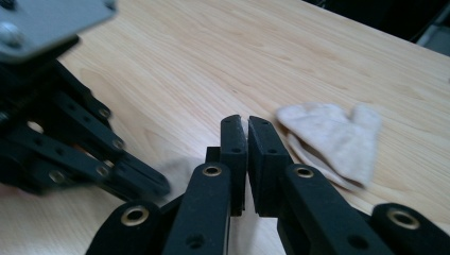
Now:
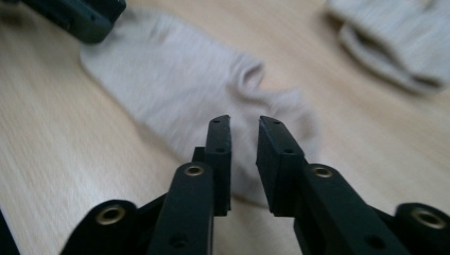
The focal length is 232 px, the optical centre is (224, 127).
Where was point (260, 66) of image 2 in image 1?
hidden
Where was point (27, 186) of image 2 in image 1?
out of view
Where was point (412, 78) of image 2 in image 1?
[343, 179]
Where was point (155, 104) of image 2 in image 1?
hidden
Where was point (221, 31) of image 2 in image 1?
[192, 137]
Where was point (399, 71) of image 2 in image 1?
[333, 173]
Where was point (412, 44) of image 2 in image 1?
[340, 152]
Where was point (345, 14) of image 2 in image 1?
[290, 125]
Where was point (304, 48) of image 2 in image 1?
hidden
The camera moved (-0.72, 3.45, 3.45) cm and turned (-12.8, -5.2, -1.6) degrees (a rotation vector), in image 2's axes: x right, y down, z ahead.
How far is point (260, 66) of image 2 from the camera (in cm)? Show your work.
In image 1: hidden, so can't triangulate
Depth by eye ≈ 15.9 cm
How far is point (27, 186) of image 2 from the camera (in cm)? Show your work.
In image 1: out of view, so can't triangulate
Depth by eye ≈ 11.3 cm
